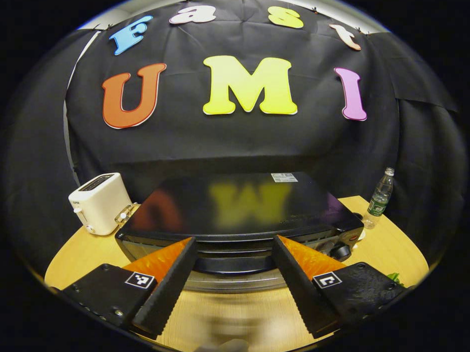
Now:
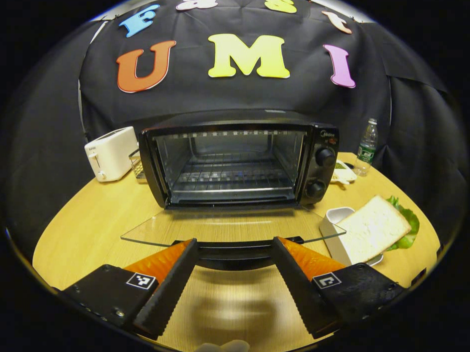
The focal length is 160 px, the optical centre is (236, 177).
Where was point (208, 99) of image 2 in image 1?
[204, 143]
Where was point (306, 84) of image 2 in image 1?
[314, 121]
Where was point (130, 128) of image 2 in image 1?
[118, 176]
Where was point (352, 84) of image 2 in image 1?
[363, 117]
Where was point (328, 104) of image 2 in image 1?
[337, 143]
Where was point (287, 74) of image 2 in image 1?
[294, 110]
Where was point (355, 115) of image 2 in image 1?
[363, 151]
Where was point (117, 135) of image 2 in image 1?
[102, 186]
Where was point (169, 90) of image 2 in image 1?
[159, 129]
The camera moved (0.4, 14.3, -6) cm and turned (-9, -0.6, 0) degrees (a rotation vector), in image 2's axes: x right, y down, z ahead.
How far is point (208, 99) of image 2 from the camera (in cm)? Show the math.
In image 1: (204, 143)
Lens distortion: too large to triangulate
Estimated depth ≈ 58.2 cm
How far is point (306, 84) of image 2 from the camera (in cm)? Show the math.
In image 1: (314, 121)
Lens distortion: too large to triangulate
Estimated depth ≈ 55.6 cm
